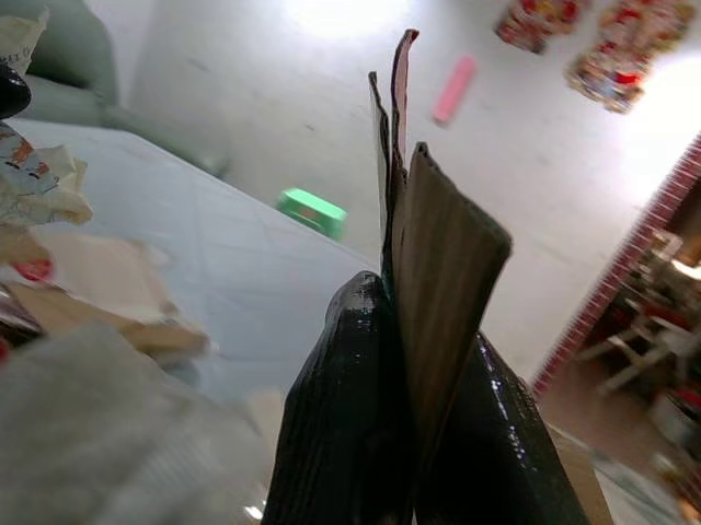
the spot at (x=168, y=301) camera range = 0.360 meters
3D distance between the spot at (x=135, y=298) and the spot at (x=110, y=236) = 0.148 meters
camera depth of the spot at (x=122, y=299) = 0.319 meters
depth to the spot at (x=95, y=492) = 0.144 meters
